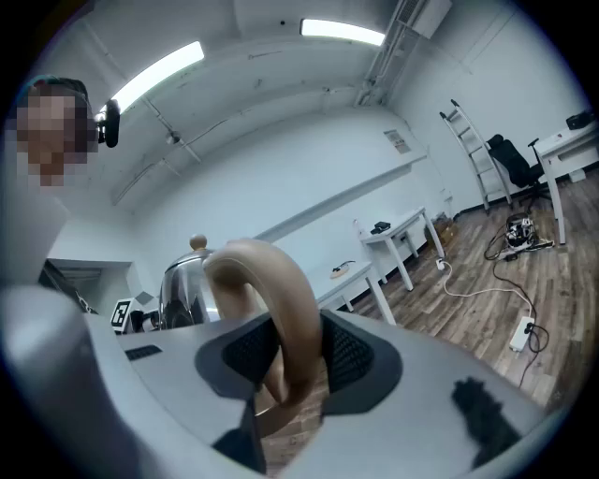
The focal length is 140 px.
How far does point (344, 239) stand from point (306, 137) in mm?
1639

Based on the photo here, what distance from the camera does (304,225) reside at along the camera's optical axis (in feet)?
6.060

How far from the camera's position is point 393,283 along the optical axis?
1.645 m

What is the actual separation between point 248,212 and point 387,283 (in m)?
2.107

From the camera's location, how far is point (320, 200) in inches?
69.30

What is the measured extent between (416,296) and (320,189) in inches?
66.01

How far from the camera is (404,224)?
4.368 feet

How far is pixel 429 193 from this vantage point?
81.08 inches

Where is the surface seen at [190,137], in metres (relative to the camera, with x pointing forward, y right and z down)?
(1.342, -1.447, -1.313)

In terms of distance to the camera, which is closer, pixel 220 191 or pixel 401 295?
pixel 401 295

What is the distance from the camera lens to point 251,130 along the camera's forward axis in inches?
71.54

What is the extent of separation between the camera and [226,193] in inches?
67.14

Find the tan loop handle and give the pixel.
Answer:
(281,299)

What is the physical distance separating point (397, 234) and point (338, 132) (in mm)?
1826

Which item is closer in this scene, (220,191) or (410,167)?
(220,191)

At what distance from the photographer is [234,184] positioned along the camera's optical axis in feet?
5.661

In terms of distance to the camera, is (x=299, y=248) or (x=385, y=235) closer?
(x=385, y=235)

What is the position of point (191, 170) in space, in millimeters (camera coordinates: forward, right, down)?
(1719, -1663, -1022)
